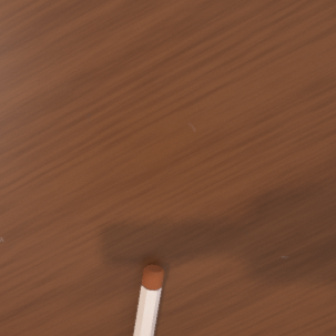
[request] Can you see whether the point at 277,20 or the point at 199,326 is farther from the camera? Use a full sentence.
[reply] For the point at 277,20 versus the point at 199,326, the deeper object is the point at 199,326.
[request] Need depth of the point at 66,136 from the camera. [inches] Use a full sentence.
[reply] As far as I can tell, the point at 66,136 is 9.6 in from the camera.
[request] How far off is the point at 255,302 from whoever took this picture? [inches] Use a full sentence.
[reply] Measured from the camera, the point at 255,302 is 10.9 in away.
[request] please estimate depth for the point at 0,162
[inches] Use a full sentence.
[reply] The point at 0,162 sits 9.6 in from the camera.
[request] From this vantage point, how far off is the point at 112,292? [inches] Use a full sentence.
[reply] In camera coordinates, the point at 112,292 has a depth of 10.5 in.
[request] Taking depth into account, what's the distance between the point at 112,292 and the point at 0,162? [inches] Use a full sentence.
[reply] The segment joining the point at 112,292 and the point at 0,162 has a length of 3.2 in.
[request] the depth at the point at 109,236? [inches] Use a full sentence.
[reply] The distance from the camera to the point at 109,236 comes out to 10.2 in.
